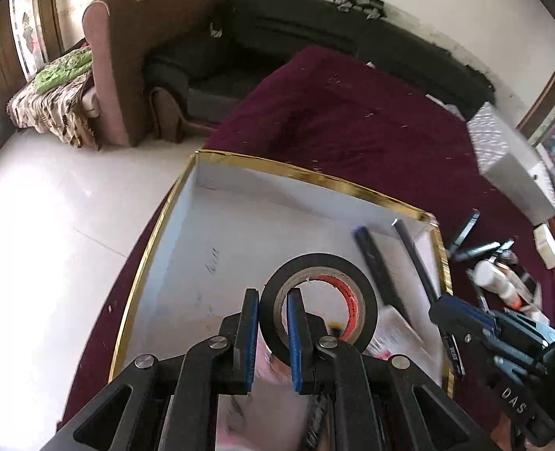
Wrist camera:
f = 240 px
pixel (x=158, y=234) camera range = 12 cm
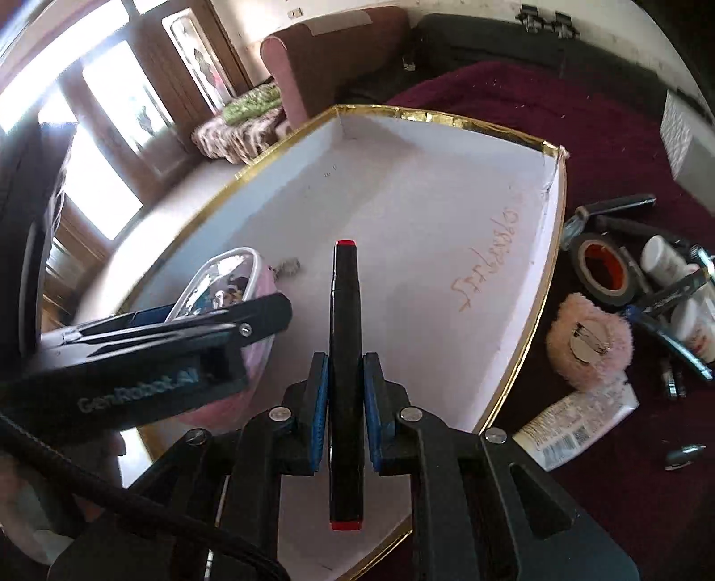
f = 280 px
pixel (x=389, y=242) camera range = 18 cm
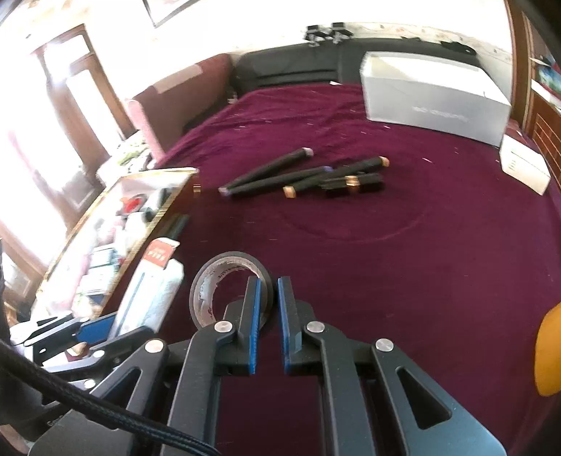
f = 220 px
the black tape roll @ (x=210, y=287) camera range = 13 cm
